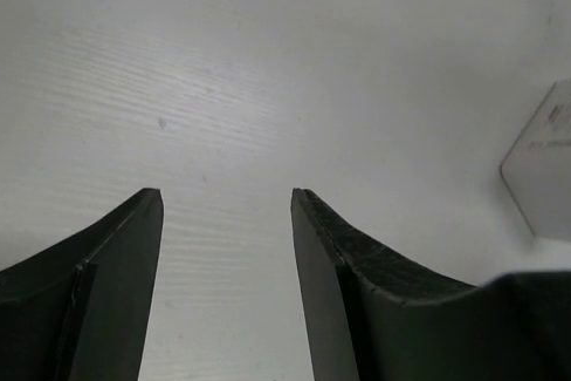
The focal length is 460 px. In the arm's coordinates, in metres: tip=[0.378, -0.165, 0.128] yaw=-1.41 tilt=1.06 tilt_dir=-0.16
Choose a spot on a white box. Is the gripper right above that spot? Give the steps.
White box: pixel (558, 167)
Going straight down, the gripper lands at: (129, 194)
Gap right in the image ~ 0.331 m
Gap up in the image ~ 0.016 m
Image right, in the arm's axes = (cos(yaw), sin(yaw)) = (cos(-1.41), sin(-1.41)) = (0.160, -0.987)
Image up, in the arm's axes = (-sin(yaw), cos(yaw)) = (0.987, 0.160)
Move = gap right * image right + gap up * image up = 0.331 * (0.160, -0.987) + 0.016 * (0.987, 0.160) = (0.069, -0.324) m
Goal = tip + move = (0.378, -0.165) + (0.069, -0.324) = (0.447, -0.489) m
Distance to move = sqrt(0.069**2 + (-0.324)**2) = 0.331 m
Lined up (within 0.02 m)? 0.331 >= 0.02, so no
